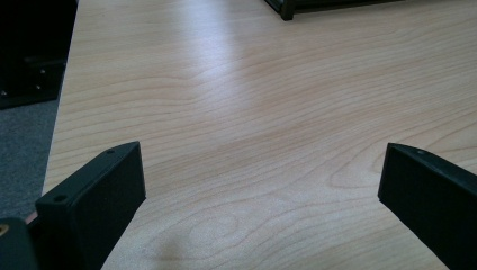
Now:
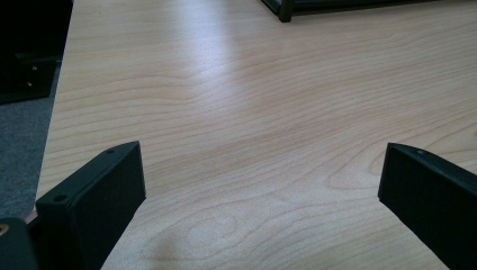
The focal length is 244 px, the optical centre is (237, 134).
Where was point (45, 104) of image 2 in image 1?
[53, 106]
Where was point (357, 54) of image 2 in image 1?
[360, 51]
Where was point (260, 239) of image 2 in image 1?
[261, 238]
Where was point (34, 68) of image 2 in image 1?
[42, 71]
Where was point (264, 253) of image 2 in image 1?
[266, 253]
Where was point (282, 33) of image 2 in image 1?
[285, 31]
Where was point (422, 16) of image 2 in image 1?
[428, 10]
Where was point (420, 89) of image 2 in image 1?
[425, 85]
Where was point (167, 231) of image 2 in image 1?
[168, 230]
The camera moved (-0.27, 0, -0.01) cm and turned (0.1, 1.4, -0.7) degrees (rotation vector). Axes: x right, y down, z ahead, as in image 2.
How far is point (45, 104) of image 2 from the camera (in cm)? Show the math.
In image 1: (53, 106)
Lens distortion: small
Corrected for the turn = (53, 106) rotated by (-0.1, -1.4, 0.7) degrees = (44, 104)
Disparity in x = 44 − 45 = -1 px, too small to triangulate
Depth by eye ≈ 103.8 cm
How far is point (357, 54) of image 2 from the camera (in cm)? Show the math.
In image 1: (360, 51)
Lens distortion: small
Corrected for the turn = (360, 51) rotated by (-0.1, -1.4, 0.7) degrees = (354, 54)
Disparity in x = 354 − 357 = -3 px, too small to triangulate
Depth by eye ≈ 22.3 cm
